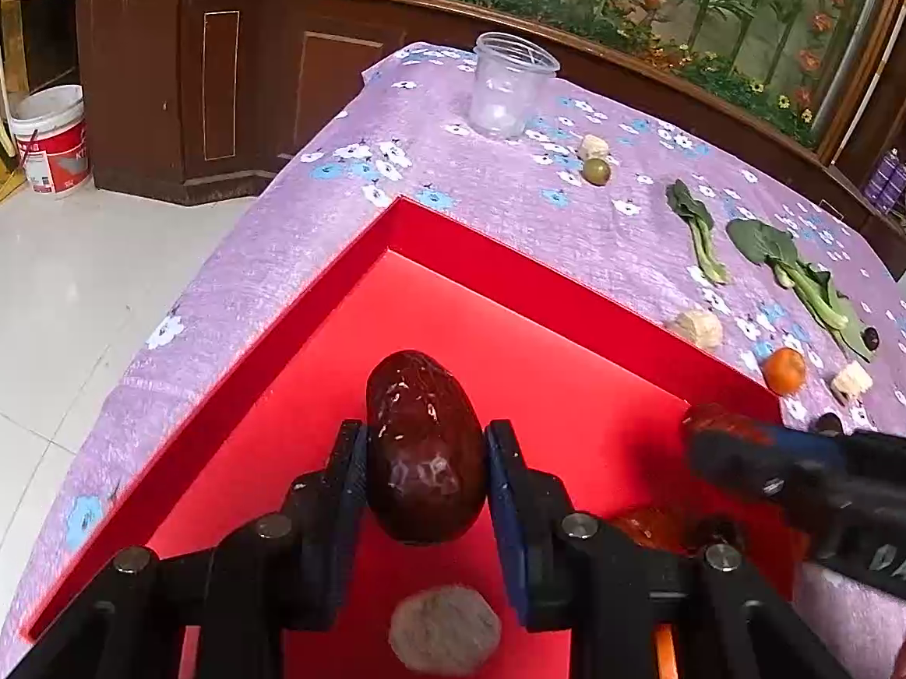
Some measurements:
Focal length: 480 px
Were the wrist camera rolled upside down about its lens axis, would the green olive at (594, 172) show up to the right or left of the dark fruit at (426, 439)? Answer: left
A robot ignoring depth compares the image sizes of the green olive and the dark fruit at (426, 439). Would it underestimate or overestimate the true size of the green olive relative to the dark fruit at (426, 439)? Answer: underestimate
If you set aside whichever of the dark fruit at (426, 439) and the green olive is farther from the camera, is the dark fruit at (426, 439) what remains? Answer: yes
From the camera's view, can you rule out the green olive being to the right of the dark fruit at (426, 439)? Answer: no
